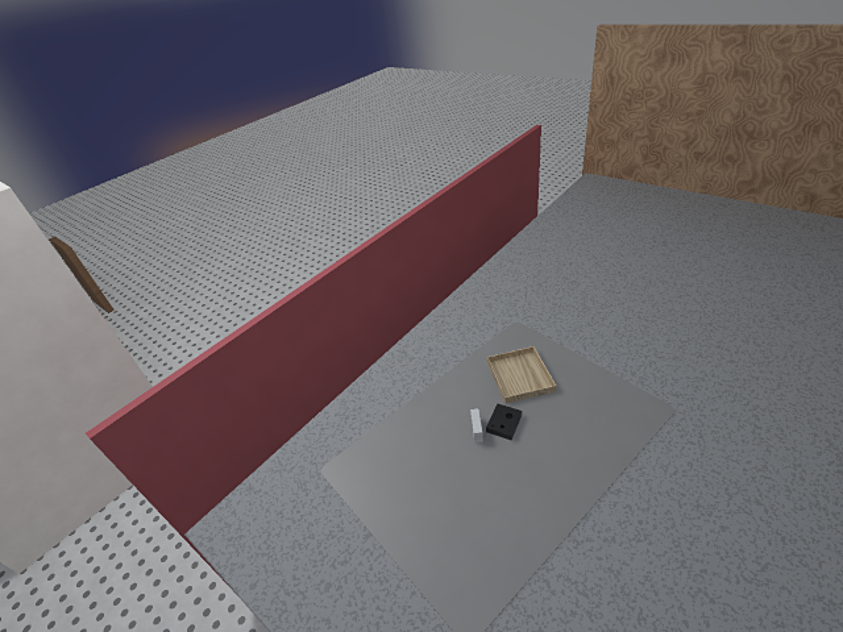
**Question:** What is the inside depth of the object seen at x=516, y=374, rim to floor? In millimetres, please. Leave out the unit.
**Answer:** 15

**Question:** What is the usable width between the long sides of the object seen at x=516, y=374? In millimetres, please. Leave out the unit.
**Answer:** 100

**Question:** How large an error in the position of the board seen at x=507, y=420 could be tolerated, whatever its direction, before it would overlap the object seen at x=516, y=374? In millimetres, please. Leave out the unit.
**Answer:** 15

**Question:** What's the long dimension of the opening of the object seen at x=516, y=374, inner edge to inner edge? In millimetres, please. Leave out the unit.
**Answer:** 113

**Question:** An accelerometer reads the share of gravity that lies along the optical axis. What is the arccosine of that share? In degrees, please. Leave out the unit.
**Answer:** 50

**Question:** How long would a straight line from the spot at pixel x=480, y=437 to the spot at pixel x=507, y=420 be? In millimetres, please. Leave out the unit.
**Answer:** 64

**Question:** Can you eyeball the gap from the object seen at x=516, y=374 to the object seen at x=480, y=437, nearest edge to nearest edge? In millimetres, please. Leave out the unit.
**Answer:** 61

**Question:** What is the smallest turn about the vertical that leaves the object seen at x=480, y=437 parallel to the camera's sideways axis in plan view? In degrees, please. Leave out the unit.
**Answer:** 88

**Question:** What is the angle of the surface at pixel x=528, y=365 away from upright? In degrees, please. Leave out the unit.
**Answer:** 90

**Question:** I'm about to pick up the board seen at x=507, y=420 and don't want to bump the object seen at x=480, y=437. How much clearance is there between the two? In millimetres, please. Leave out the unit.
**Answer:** 8

